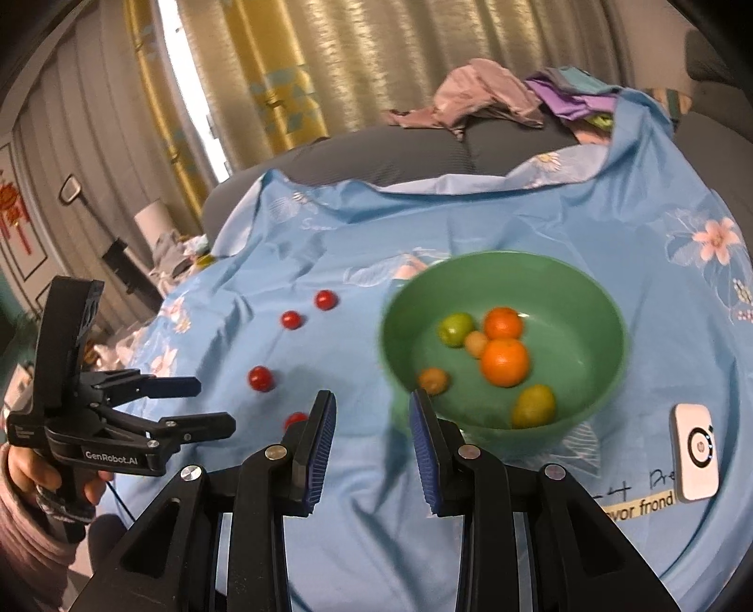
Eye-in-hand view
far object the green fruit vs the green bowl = the green fruit
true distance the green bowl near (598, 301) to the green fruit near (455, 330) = 14.3 cm
